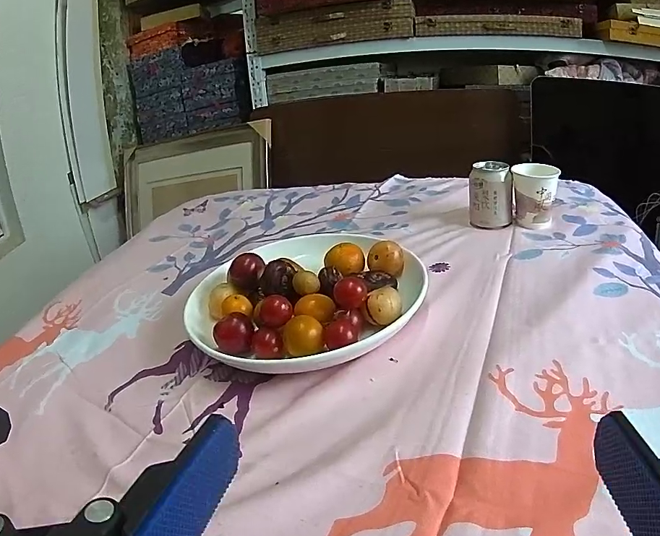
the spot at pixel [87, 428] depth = 1ft.
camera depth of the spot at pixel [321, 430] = 1ft.
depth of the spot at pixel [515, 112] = 4ft.
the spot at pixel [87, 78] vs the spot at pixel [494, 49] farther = The spot at pixel [87, 78].
